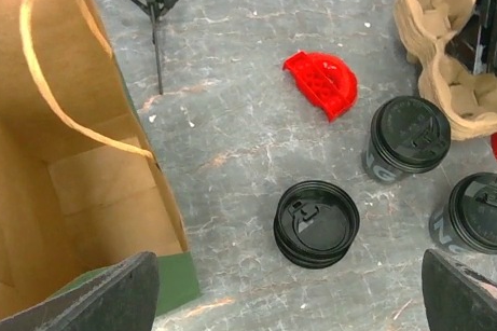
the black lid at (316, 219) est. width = 9.1 cm
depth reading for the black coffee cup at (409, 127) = 50.3 cm
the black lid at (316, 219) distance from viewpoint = 52.3 cm
